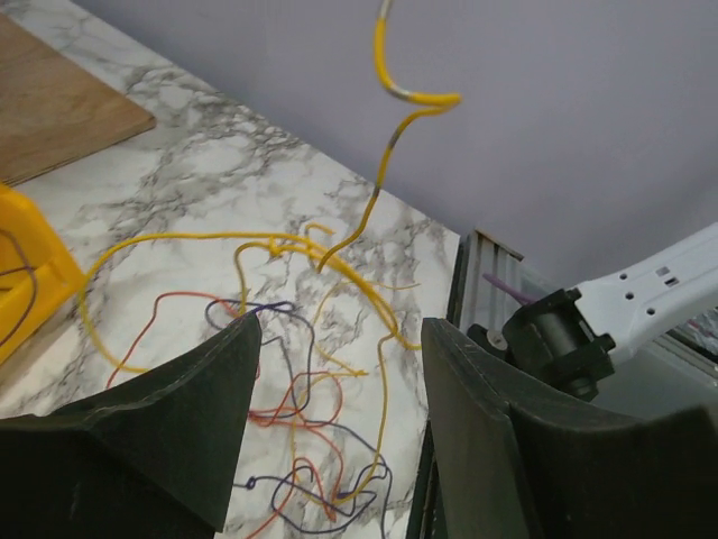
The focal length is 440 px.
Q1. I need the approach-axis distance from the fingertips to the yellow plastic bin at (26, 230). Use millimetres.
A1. 118

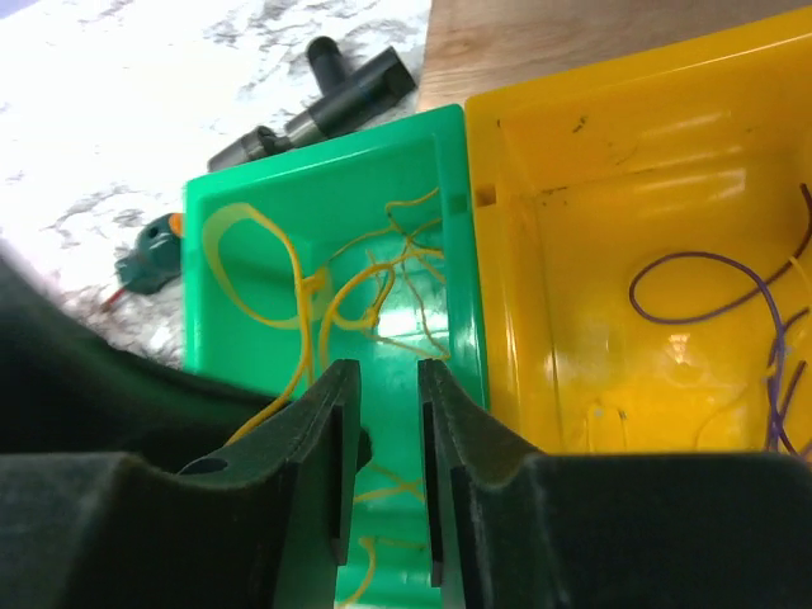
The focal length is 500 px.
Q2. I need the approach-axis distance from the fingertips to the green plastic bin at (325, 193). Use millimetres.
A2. 85

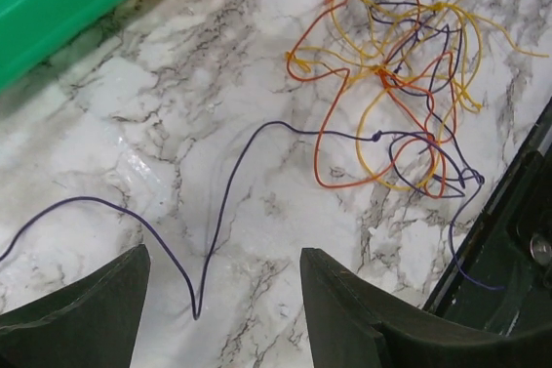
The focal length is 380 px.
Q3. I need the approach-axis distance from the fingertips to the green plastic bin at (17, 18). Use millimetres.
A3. 94

